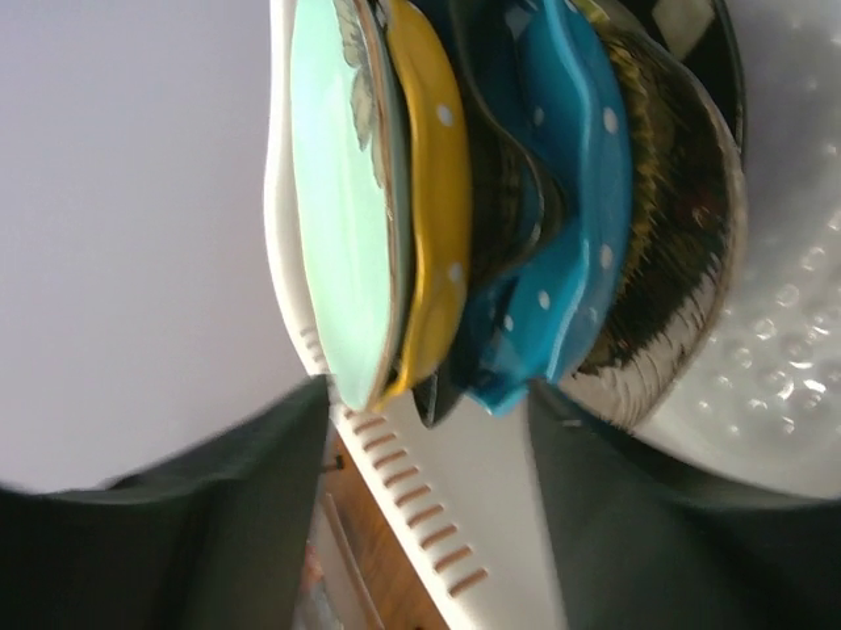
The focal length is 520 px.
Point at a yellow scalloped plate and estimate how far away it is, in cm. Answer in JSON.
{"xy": [442, 189], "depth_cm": 15.8}
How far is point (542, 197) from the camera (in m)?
0.148
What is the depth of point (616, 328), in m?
0.221
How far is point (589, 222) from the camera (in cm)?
16.2
